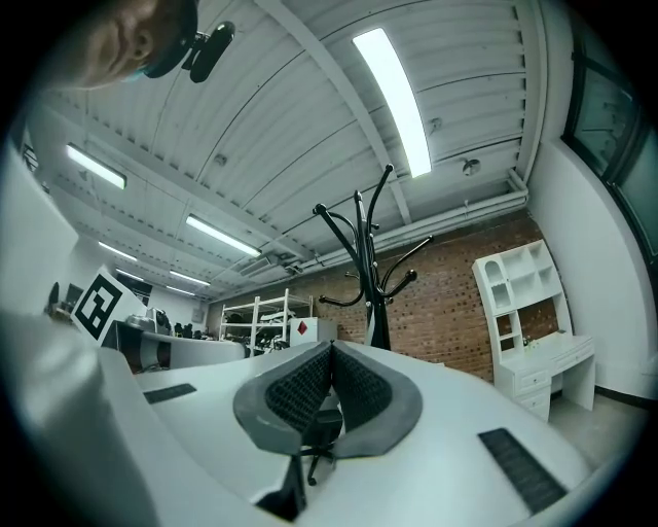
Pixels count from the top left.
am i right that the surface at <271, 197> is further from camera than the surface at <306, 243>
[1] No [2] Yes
[1] No
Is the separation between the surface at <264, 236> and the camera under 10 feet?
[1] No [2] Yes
[2] Yes
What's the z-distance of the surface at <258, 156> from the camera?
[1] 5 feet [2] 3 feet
[1] 5 feet
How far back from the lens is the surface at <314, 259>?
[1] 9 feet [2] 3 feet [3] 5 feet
[1] 9 feet
